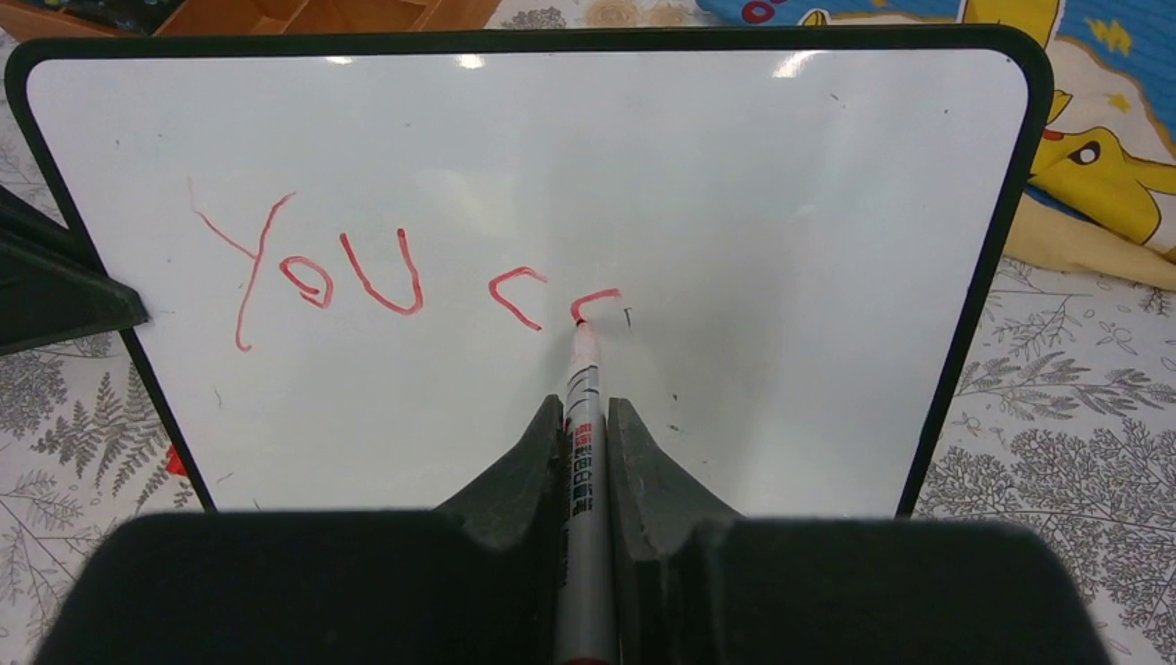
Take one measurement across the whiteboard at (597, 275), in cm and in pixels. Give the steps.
Physical size ≈ 28.8 cm
Endpoints: (119, 281), (990, 271)
Apparent size = sqrt((990 - 119)^2 + (281 - 271)^2) = 871 px
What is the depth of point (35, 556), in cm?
30.9
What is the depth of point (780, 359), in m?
0.20
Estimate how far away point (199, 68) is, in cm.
17.2
